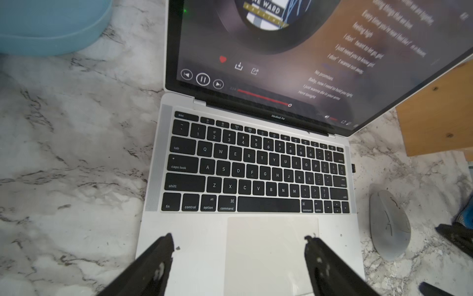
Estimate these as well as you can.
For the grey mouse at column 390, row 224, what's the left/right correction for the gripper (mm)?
Close to 254 mm right.
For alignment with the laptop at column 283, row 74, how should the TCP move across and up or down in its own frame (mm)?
It's 48 mm right and 76 mm up.
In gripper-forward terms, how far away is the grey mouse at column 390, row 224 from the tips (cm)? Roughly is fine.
The grey mouse at column 390, row 224: 13 cm.
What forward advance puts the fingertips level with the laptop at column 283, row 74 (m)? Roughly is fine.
The laptop at column 283, row 74: 0.13 m.
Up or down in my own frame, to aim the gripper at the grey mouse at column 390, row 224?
It's down.
